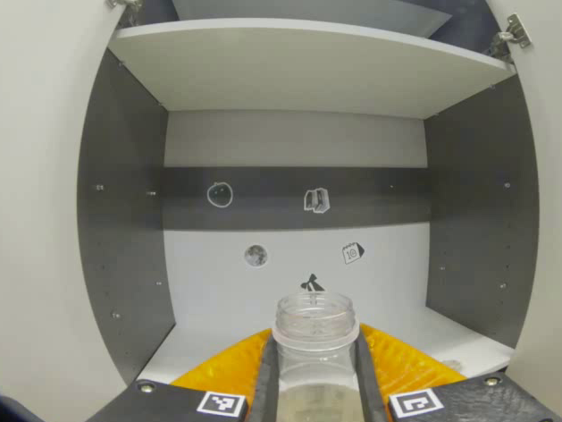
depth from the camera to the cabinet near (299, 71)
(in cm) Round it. The depth is 33 centimetres.
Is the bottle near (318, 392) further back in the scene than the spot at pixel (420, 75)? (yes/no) No.
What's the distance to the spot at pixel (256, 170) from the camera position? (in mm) The spot at pixel (256, 170) sits about 476 millimetres away.
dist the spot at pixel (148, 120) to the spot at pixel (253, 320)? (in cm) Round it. Estimated: 42 centimetres.
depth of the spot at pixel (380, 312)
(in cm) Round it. That's 52 centimetres.
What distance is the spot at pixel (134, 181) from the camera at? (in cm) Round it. The camera is 35 centimetres from the spot at pixel (134, 181).
